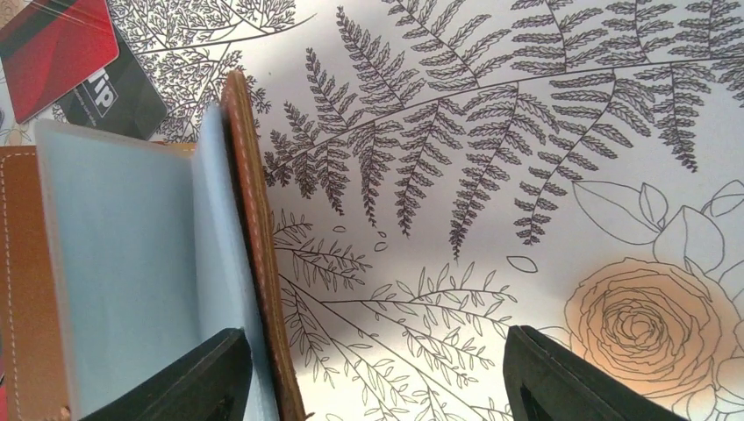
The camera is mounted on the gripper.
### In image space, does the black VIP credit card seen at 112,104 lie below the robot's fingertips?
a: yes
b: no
b

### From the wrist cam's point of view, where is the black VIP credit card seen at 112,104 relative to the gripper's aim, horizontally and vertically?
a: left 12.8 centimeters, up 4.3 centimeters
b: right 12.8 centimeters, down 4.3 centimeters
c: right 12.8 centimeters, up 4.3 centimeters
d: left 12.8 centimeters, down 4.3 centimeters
a

